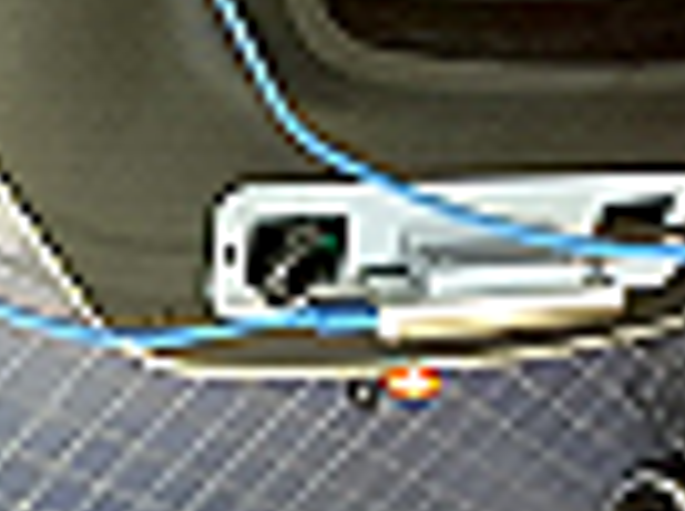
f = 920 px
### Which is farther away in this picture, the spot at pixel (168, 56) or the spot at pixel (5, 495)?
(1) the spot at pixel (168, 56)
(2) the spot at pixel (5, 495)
(2) the spot at pixel (5, 495)

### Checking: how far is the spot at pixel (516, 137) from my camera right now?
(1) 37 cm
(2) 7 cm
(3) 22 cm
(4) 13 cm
(1) 37 cm

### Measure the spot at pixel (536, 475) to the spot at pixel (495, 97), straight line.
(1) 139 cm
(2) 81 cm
(2) 81 cm

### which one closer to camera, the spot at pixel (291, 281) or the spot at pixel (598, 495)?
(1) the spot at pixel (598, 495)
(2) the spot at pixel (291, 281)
(2) the spot at pixel (291, 281)

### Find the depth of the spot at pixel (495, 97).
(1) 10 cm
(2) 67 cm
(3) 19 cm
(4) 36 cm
(4) 36 cm

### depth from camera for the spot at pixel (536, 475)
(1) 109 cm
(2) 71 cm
(1) 109 cm

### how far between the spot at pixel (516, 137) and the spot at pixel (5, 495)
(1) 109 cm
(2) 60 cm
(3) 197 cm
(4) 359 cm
(2) 60 cm

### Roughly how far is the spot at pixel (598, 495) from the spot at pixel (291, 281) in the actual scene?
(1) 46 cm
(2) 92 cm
(2) 92 cm

